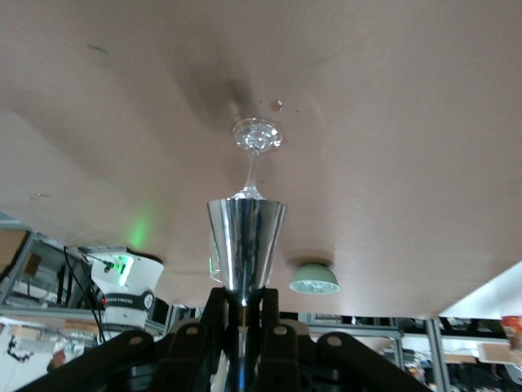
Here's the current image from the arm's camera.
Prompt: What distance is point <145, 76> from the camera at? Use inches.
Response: It's roughly 14.0 inches from the lens.

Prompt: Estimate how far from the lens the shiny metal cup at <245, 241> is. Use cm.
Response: About 14.4 centimetres from the camera.

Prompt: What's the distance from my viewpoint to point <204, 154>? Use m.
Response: 0.473 metres, roughly.

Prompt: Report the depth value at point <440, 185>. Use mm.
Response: It's 497 millimetres away.

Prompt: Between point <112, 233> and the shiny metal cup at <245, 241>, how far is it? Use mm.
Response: Just about 730 millimetres.

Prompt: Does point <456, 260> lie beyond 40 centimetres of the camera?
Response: Yes

